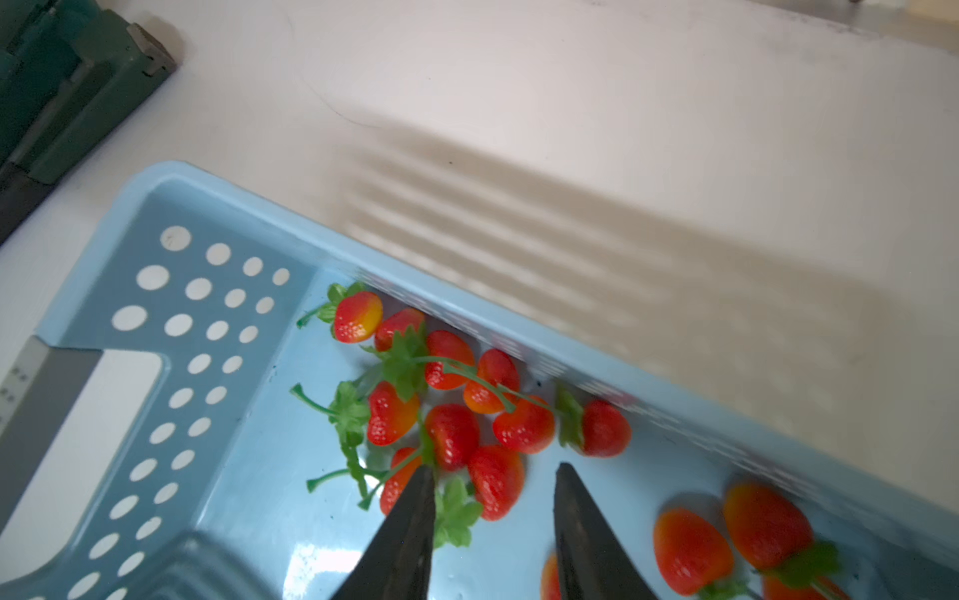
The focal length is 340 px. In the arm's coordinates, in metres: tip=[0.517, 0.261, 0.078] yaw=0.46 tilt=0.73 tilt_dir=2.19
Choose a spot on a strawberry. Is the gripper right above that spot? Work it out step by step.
Strawberry: pixel (497, 473)
Going straight down, the gripper lands at: (499, 456)
Offset right in the picture ≈ 0.000 m
Offset up in the picture ≈ -0.005 m
Picture right, in the arm's axes = (cos(yaw), sin(yaw)) = (cos(0.46), sin(0.46)) = (0.896, 0.444)
Picture up, in the arm's axes = (-sin(yaw), cos(yaw)) = (-0.444, 0.896)
Move = offset right * picture right + offset up * picture up = 0.000 * (0.896, 0.444) + (-0.005) * (-0.444, 0.896) = (0.002, -0.004) m
Goal = tip + move = (0.517, 0.261) + (0.002, -0.004) = (0.519, 0.257) m
Length of the move = sqrt(0.002^2 + (-0.004)^2) = 0.004 m
Lined up (within 0.02 m)? 0.004 < 0.02, so yes
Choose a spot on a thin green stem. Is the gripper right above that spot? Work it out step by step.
Thin green stem: pixel (297, 388)
Going straight down, the gripper lands at: (499, 456)
Offset right in the picture ≈ -0.102 m
Offset up in the picture ≈ 0.026 m
Picture right, in the arm's axes = (cos(yaw), sin(yaw)) = (cos(0.46), sin(0.46)) = (0.896, 0.444)
Picture up, in the arm's axes = (-sin(yaw), cos(yaw)) = (-0.444, 0.896)
Move = offset right * picture right + offset up * picture up = -0.102 * (0.896, 0.444) + 0.026 * (-0.444, 0.896) = (-0.103, -0.022) m
Goal = tip + move = (0.517, 0.261) + (-0.103, -0.022) = (0.414, 0.239) m
Length of the move = sqrt((-0.103)^2 + (-0.022)^2) = 0.105 m
Lined up (within 0.02 m)? 0.105 >= 0.02, so no
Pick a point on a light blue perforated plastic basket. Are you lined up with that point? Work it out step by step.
Light blue perforated plastic basket: pixel (235, 451)
Going straight down, the gripper lands at: (499, 456)
Offset right in the picture ≈ -0.136 m
Offset up in the picture ≈ -0.003 m
Picture right, in the arm's axes = (cos(yaw), sin(yaw)) = (cos(0.46), sin(0.46)) = (0.896, 0.444)
Picture up, in the arm's axes = (-sin(yaw), cos(yaw)) = (-0.444, 0.896)
Move = offset right * picture right + offset up * picture up = -0.136 * (0.896, 0.444) + (-0.003) * (-0.444, 0.896) = (-0.121, -0.063) m
Goal = tip + move = (0.517, 0.261) + (-0.121, -0.063) = (0.396, 0.198) m
Length of the move = sqrt((-0.121)^2 + (-0.063)^2) = 0.136 m
Lined up (within 0.02 m)? 0.136 >= 0.02, so no
